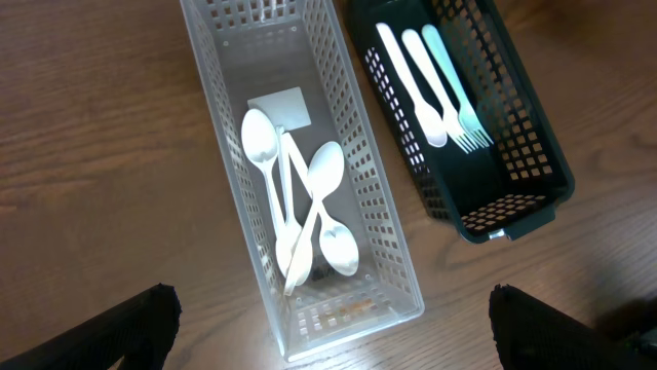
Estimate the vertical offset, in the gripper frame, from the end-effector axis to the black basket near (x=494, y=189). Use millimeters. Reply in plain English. It's 101 millimetres down.
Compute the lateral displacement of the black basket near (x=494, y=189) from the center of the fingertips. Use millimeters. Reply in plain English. I'd say 189 millimetres to the right.
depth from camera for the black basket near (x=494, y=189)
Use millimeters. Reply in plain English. I'd estimate 385 millimetres.
